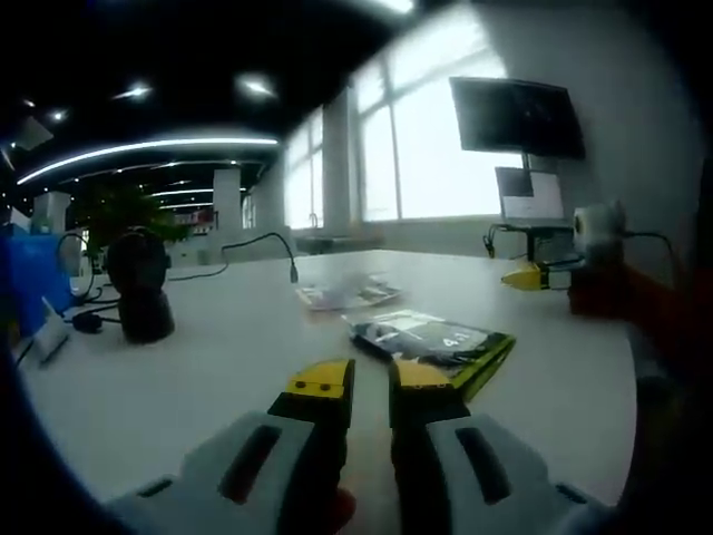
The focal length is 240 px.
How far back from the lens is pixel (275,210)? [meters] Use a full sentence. The z-distance from the camera to pixel (275,210) is 4.617 meters.
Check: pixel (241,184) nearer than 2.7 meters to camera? No.
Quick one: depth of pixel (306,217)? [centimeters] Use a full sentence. From where the picture was taken, pixel (306,217) is about 359.8 centimeters away.
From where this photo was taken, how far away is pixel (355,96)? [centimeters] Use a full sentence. Pixel (355,96) sits 226.9 centimeters from the camera.
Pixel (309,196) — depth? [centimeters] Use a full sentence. Relative to the camera, pixel (309,196) sits at a depth of 345.8 centimeters.
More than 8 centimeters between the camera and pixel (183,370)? Yes.
